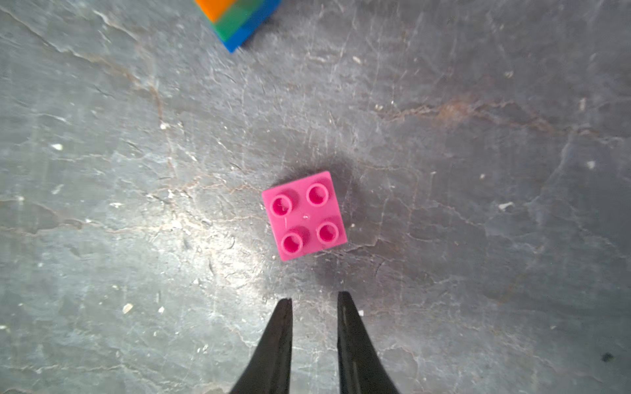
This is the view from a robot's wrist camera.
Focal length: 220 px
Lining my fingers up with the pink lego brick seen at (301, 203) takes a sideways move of 0.5 cm to the left.
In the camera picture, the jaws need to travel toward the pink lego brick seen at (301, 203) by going up.
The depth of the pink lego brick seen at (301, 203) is 9.8 cm.
